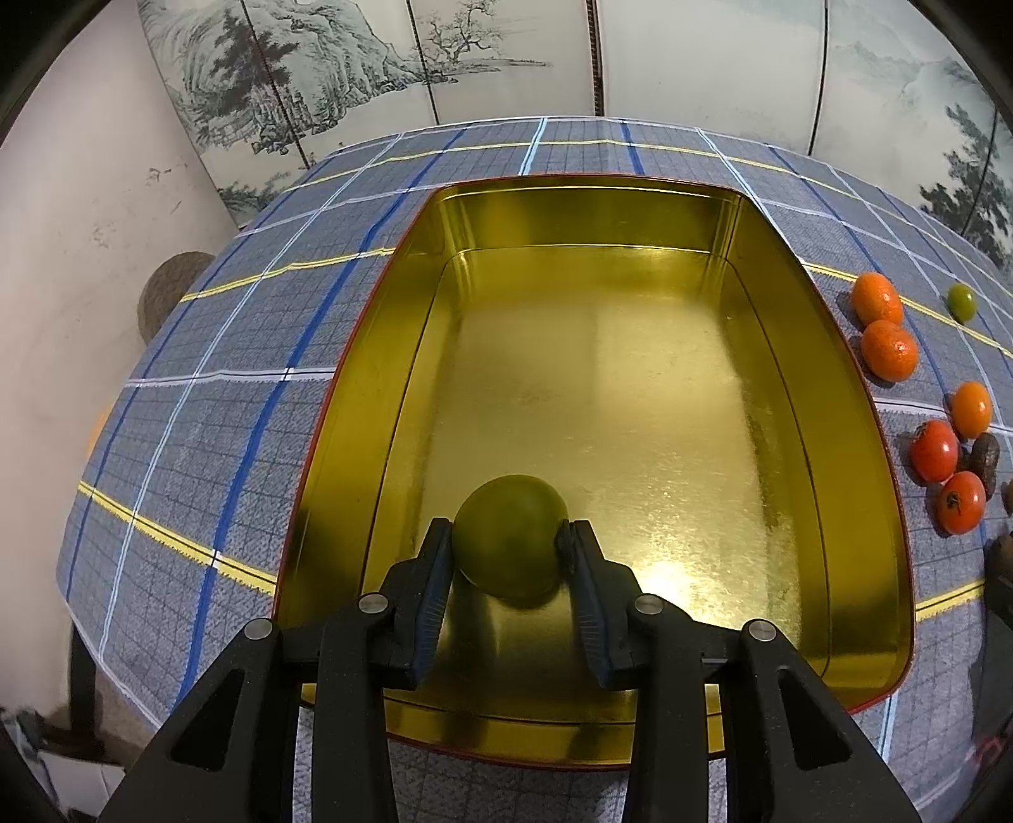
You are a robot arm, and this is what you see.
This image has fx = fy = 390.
<question>I'm about to grab the green fruit at (508, 524). How wide is it? Give it in inches. No need to be exact.</question>
<answer>1 inch or so.</answer>
